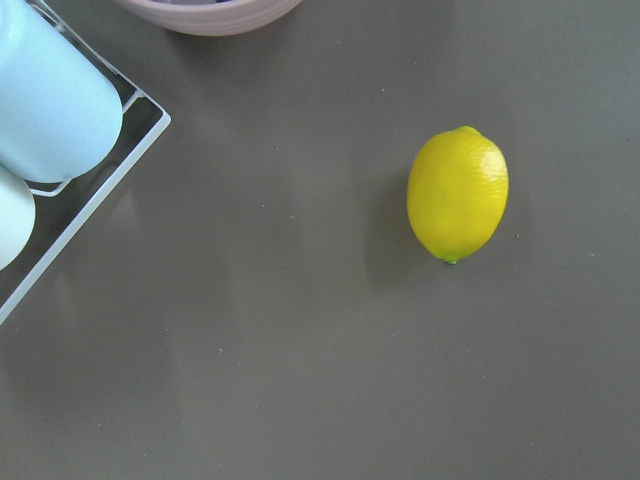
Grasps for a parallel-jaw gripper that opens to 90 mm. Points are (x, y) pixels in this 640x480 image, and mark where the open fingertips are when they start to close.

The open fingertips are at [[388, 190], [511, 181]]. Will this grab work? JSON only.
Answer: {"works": true}

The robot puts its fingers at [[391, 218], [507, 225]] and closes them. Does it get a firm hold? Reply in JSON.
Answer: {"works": true}

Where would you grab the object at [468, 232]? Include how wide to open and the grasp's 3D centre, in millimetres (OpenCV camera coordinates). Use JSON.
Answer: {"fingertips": [[391, 192], [510, 200]], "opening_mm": 84, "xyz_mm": [92, -33, 326]}

